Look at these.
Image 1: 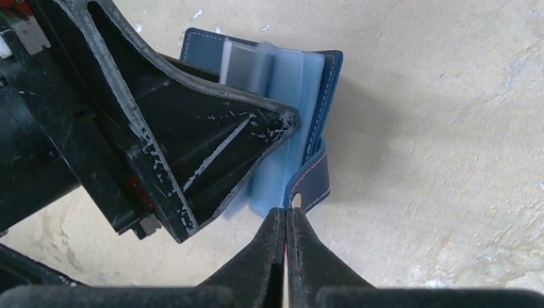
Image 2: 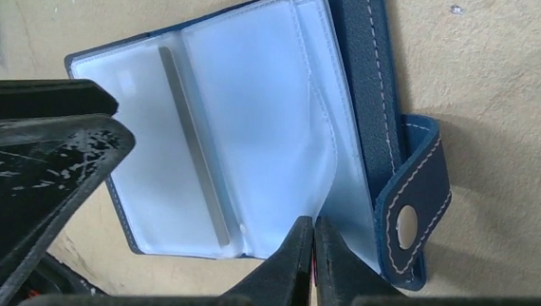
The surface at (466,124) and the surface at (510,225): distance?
1.3in.
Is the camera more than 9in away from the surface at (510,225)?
No.
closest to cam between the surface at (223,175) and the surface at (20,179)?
The surface at (20,179).
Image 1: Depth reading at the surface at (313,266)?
3.5in.
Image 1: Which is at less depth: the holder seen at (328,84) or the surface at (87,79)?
The surface at (87,79).
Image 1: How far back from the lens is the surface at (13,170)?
5.7in.
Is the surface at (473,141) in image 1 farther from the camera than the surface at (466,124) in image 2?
Yes.
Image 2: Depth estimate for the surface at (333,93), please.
4.9in.
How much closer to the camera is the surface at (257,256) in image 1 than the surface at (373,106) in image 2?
0.9in.
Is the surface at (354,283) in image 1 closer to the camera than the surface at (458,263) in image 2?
Yes.
